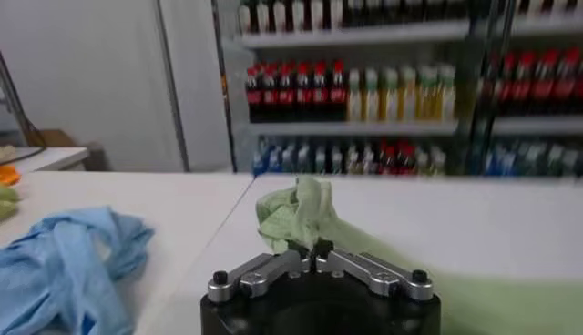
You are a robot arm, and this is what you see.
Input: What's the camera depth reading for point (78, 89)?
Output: 2.08 m.
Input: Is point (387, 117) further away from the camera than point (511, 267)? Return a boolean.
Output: True
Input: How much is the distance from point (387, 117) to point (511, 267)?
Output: 0.96 m.
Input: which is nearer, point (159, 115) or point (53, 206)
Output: Point (53, 206).
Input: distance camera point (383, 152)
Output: 1.31 m.
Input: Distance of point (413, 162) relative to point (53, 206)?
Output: 1.21 m.
